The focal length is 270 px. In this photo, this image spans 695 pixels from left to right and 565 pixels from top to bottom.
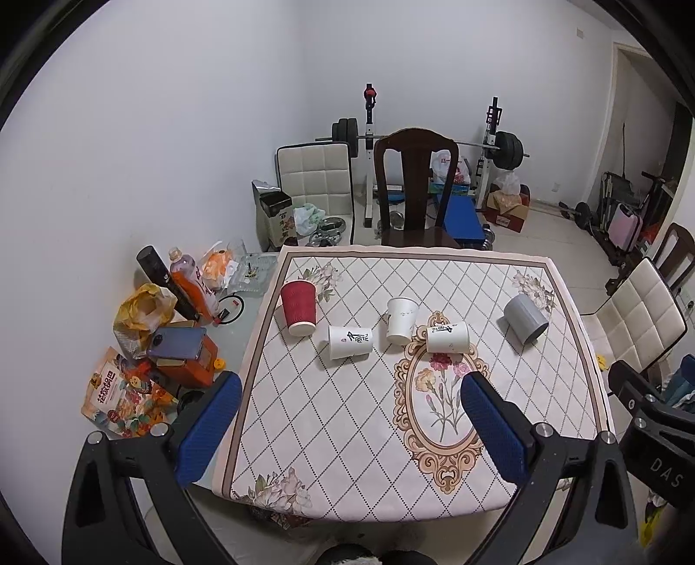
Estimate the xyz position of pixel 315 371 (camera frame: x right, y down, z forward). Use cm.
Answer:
(-7.3, 16.5, 55.3)

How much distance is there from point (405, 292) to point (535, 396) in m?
0.421

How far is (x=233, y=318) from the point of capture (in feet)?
2.177

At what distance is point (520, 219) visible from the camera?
1896 millimetres

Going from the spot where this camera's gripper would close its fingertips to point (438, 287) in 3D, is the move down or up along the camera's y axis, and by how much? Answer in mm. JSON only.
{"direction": "up", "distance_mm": 56}

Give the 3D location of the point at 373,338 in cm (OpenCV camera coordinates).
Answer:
(5.4, 9.8, 59.9)

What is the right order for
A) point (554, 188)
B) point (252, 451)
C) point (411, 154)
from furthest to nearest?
point (554, 188)
point (411, 154)
point (252, 451)

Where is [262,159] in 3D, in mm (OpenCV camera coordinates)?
(-431, -671, 1156)

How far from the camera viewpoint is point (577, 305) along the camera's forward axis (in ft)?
4.708

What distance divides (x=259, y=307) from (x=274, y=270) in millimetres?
135

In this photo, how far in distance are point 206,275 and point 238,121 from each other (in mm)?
684

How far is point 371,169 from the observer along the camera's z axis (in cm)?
215.6

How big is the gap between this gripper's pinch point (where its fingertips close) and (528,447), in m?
0.091

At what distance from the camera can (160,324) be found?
0.500 m

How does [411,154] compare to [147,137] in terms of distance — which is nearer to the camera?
[147,137]

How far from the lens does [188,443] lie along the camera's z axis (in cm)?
6.7

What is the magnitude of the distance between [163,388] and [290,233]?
919 mm

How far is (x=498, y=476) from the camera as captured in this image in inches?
14.40

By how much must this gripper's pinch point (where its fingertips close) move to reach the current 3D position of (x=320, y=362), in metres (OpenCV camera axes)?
(-0.063, 0.112, 0.435)

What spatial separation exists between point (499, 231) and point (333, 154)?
157.8 centimetres

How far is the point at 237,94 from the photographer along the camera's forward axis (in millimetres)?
800

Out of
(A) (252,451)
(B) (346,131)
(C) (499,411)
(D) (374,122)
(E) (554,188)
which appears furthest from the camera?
(E) (554,188)

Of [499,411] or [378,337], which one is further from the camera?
[378,337]

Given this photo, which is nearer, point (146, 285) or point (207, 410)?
point (207, 410)

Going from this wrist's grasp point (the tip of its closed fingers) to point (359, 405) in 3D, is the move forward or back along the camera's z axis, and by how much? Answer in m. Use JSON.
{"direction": "forward", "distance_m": 0.367}

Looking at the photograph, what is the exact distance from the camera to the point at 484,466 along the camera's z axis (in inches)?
15.17

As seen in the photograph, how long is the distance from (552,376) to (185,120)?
48.22 inches
